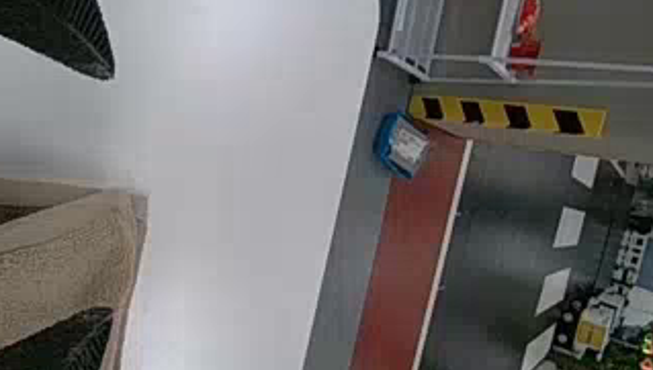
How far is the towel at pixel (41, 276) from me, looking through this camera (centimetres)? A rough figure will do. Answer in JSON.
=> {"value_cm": 22}
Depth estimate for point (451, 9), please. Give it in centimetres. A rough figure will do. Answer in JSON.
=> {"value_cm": 211}
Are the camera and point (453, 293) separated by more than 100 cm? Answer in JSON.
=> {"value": true}
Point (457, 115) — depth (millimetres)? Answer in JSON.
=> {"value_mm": 2079}
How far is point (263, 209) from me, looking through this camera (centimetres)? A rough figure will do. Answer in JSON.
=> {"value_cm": 38}
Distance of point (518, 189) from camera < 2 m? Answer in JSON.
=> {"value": false}
